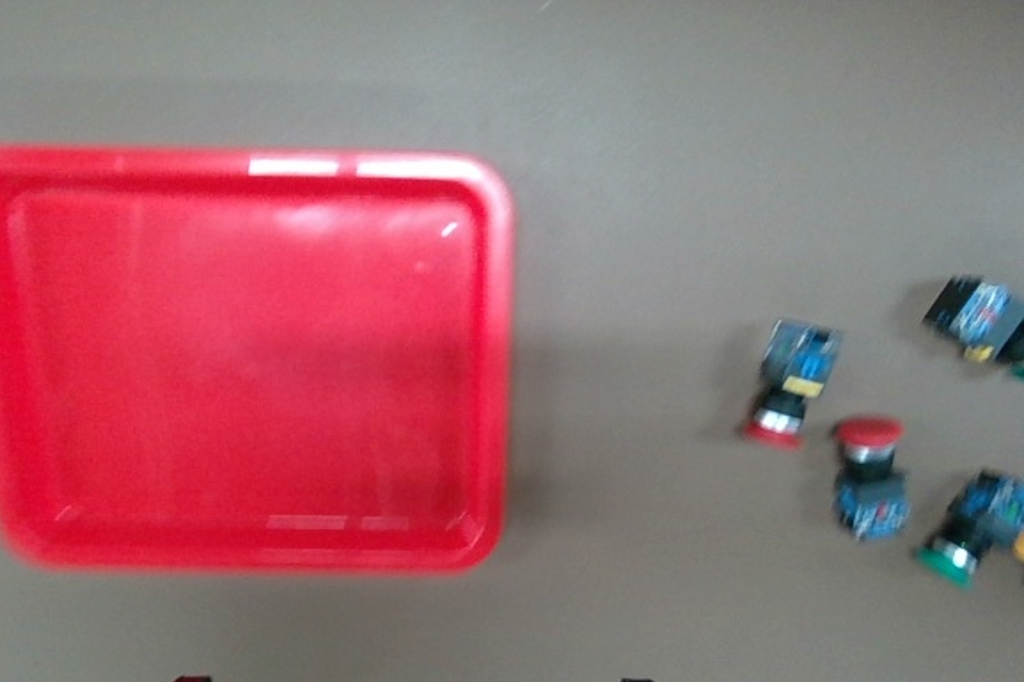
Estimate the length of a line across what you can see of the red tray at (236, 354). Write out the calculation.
Actual size ≈ 25.8 cm
Opposite edges: (220, 563), (226, 151)
Size in the image = sqrt((226 - 220)^2 + (563 - 151)^2) = 412 px
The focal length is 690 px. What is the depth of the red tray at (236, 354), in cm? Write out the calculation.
Depth = focal length * actual size / size in the image = 690 * 25.8 / 412 = 43.2 cm
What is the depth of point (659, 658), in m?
0.516
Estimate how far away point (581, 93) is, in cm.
41.3
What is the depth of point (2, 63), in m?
0.402
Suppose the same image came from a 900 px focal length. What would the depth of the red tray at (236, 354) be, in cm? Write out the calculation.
Depth = focal length * actual size / size in the image = 900 * 25.8 / 412 = 56.4 cm
